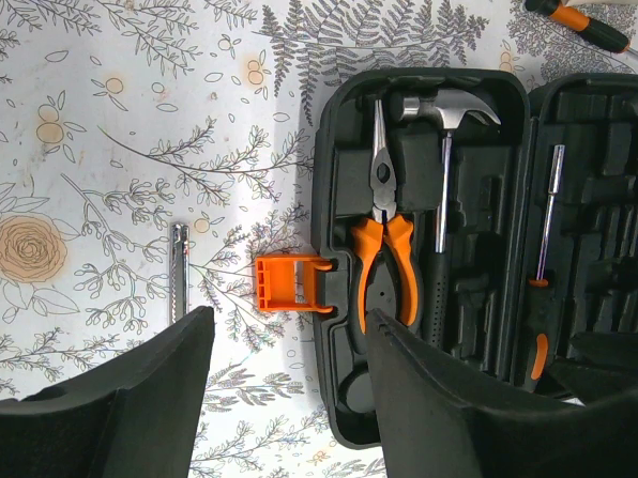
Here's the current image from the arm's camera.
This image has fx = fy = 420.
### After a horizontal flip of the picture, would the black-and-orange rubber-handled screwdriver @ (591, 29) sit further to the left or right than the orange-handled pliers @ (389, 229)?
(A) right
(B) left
B

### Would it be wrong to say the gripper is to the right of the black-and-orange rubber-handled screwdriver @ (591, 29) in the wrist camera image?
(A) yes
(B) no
A

